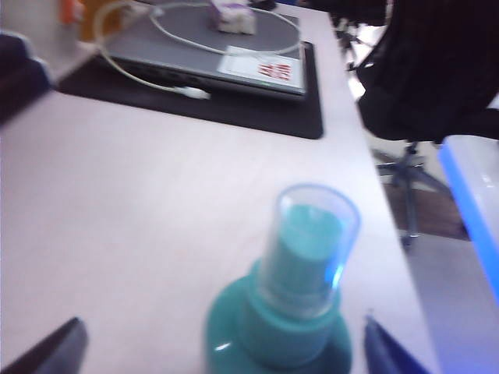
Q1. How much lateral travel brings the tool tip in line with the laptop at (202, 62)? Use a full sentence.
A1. The arm's lateral step to align the jaws with the laptop at (202, 62) is 5.2cm left.

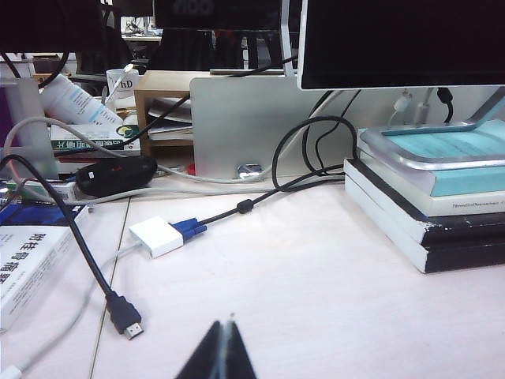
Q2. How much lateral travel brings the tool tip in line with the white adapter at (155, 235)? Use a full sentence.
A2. The arm's lateral step to align the jaws with the white adapter at (155, 235) is 11.4cm left.

